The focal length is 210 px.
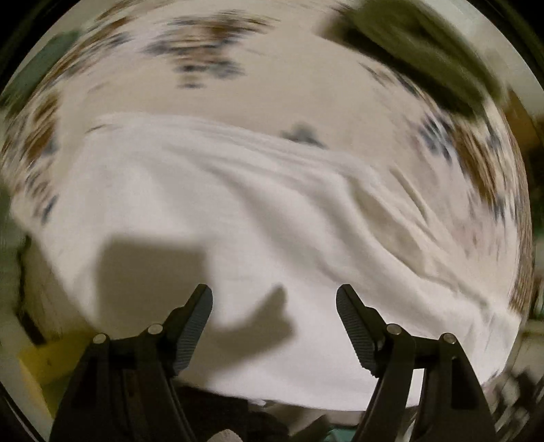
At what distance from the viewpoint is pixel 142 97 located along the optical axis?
0.657 feet

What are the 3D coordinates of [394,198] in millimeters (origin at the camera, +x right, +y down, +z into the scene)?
(137, -26, 206)

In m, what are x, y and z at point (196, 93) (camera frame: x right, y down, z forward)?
(-0.089, -0.152, 0.204)

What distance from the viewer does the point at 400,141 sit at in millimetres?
218

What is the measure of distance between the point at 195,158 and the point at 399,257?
0.790 ft

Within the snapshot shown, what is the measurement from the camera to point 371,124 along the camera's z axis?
21.7 cm

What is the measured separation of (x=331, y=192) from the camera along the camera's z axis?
20.3 centimetres

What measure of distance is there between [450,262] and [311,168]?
0.224m

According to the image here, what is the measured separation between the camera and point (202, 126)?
0.200 meters

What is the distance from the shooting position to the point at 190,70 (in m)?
0.211

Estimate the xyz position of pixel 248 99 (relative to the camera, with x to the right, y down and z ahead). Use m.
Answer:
(-0.027, -0.139, 0.208)

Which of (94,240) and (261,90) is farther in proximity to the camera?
(261,90)

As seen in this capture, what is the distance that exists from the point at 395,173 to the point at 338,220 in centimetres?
9.8

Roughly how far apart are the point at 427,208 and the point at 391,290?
113mm

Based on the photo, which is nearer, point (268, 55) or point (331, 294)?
point (331, 294)

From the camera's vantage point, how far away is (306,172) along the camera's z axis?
20.3 centimetres

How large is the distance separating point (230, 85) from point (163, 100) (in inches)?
3.37

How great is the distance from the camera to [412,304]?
18.8 centimetres

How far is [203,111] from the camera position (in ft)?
0.663

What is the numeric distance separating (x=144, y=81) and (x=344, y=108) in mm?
272
